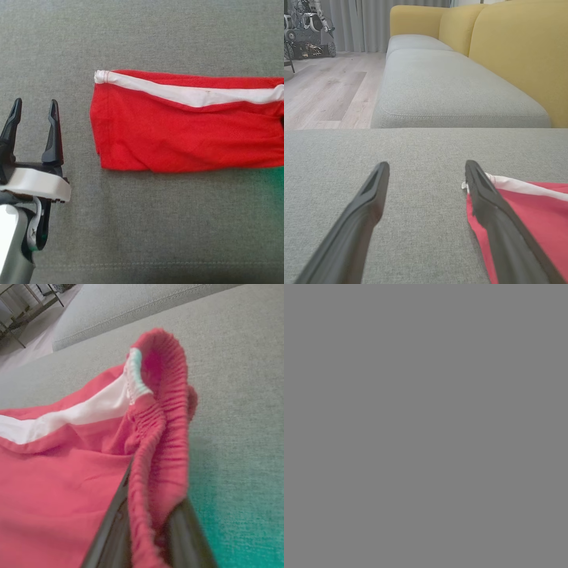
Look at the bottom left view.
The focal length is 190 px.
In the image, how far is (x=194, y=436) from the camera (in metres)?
0.13

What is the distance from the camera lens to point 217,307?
22.8cm

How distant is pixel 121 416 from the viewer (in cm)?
11.9

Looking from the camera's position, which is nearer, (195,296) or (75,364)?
(75,364)

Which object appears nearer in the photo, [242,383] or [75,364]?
[242,383]

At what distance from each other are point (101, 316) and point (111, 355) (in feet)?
0.97

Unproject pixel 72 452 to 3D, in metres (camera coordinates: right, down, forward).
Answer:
(-0.054, 0.021, 0.152)

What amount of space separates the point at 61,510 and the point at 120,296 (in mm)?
500

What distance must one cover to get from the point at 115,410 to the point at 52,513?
83 mm

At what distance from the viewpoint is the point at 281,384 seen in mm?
128

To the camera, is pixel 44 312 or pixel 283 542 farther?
pixel 44 312

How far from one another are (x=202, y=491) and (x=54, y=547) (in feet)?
0.31

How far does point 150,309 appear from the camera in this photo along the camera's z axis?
17.16 inches

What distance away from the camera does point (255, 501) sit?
3.79 inches

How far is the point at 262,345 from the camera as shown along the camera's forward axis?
0.16 metres

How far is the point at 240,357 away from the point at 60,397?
7.67 inches

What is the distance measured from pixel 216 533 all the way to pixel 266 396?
9.3 cm

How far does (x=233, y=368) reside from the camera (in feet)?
0.50

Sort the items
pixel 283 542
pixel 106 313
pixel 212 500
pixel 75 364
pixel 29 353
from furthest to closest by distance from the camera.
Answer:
pixel 29 353 → pixel 106 313 → pixel 75 364 → pixel 212 500 → pixel 283 542

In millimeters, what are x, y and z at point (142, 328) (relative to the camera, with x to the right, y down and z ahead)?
(1, -132, 273)

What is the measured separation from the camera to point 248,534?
0.294ft

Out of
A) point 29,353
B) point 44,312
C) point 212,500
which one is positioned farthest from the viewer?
point 44,312

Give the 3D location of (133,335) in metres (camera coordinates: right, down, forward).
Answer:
(-0.011, -0.120, 0.268)
